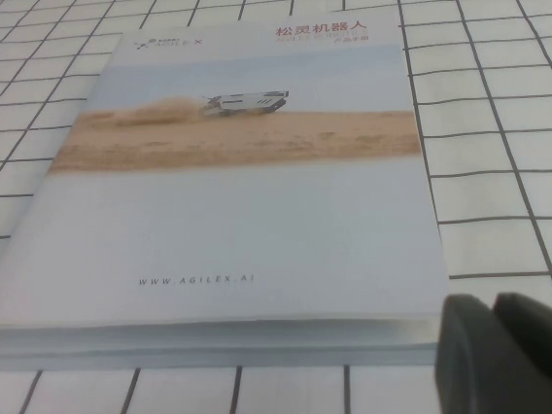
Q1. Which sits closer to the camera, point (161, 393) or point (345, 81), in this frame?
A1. point (161, 393)

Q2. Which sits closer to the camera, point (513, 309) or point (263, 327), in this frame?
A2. point (513, 309)

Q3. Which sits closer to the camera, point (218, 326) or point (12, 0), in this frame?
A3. point (218, 326)

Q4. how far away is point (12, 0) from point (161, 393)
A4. about 574 mm

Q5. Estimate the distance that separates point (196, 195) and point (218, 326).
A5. about 83 mm

